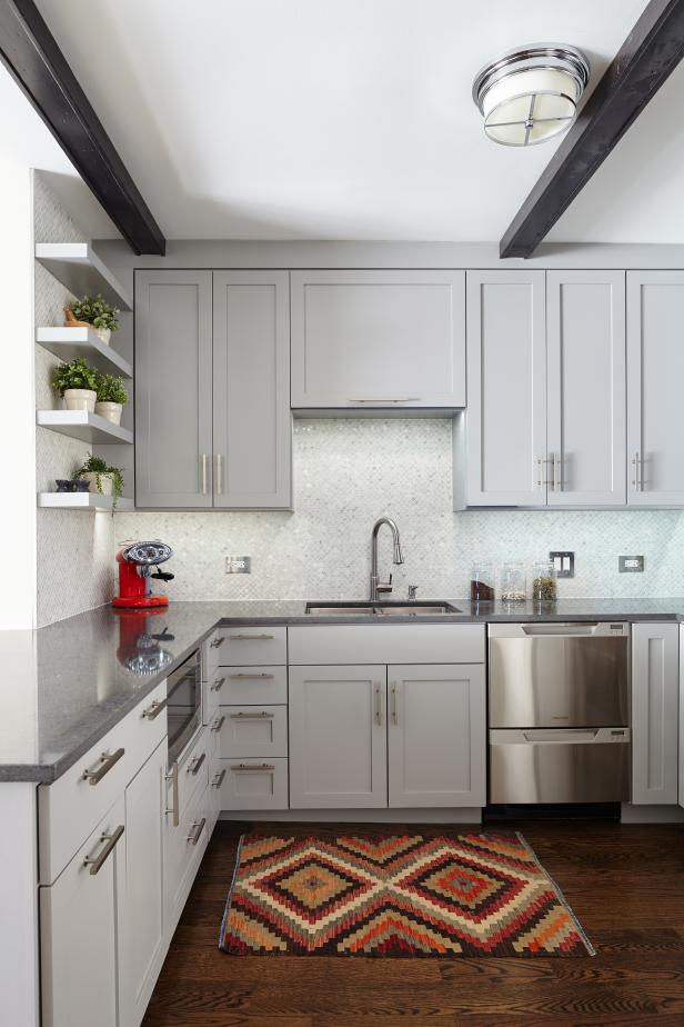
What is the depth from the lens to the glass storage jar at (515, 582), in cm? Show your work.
Edges: (513, 564), (514, 604)
Physical size parallel to the image plane ≈ 18.6 cm
Size in the image = √((514 - 513)² + (604 - 564)²) = 40 px
Focal length ≈ 680 px
Distance = focal length · physical size / size in the image = 680 · 18.6 / 40 = 316.2 cm
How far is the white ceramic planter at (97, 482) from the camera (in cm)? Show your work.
Edges: (81, 479), (112, 479)
Physical size parallel to the image plane ≈ 12.3 cm
Size in the image = 112 - 81 = 31 px
Distance = focal length · physical size / size in the image = 680 · 12.3 / 31 = 269.8 cm
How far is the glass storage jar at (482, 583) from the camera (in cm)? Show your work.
Edges: (482, 563), (482, 602)
Physical size parallel to the image plane ≈ 18.3 cm
Size in the image = 602 - 563 = 39 px
Distance = focal length · physical size / size in the image = 680 · 18.3 / 39 = 319.1 cm
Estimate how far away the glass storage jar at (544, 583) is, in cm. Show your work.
Edges: (544, 563), (544, 603)
Physical size parallel to the image plane ≈ 19.0 cm
Size in the image = 603 - 563 = 40 px
Distance = focal length · physical size / size in the image = 680 · 19.0 / 40 = 323.0 cm
